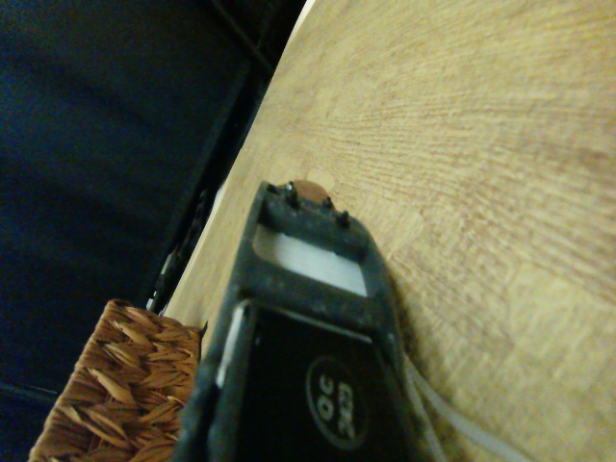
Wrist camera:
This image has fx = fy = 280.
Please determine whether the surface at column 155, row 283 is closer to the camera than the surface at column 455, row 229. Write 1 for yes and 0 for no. 0
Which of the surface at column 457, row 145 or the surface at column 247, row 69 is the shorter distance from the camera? surface at column 457, row 145
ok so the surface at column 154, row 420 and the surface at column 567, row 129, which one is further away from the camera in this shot surface at column 154, row 420
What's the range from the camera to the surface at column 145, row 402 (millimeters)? 198
